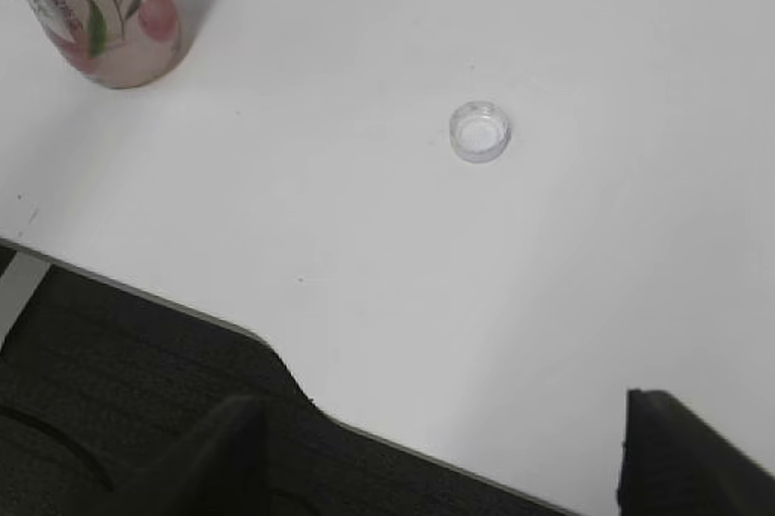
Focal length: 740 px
Along the tool axis, the bottle sits beyond the tool tip by 27.4 cm.
To bring the tool in line with the bottle, nudge it left.
In image space, the end effector points at the bottle after moving up.
